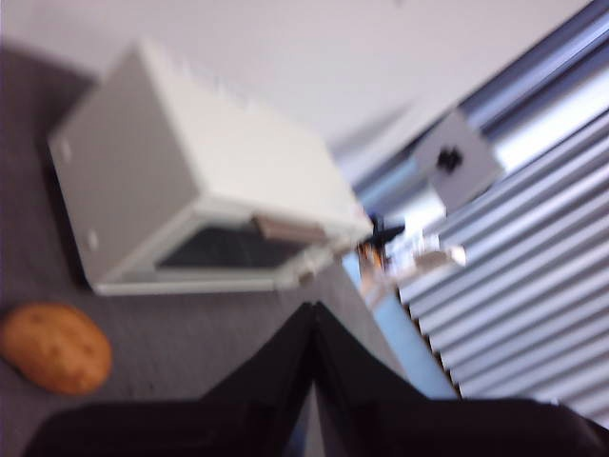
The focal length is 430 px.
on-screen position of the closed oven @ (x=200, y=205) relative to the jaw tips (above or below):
above
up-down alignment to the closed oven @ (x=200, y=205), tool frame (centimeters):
down: 4
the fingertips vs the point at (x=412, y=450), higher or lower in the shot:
higher
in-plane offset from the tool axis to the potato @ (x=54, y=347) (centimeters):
left: 21; down: 14
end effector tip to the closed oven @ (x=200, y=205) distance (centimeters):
27
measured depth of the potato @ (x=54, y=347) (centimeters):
35
